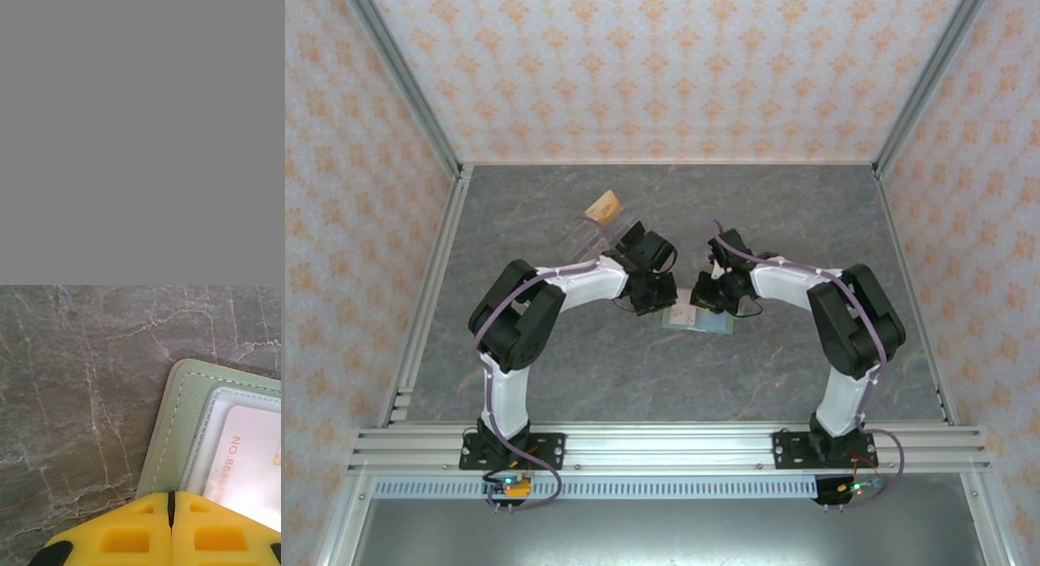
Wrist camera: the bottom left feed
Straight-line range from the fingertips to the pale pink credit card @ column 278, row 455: 3.9 centimeters.
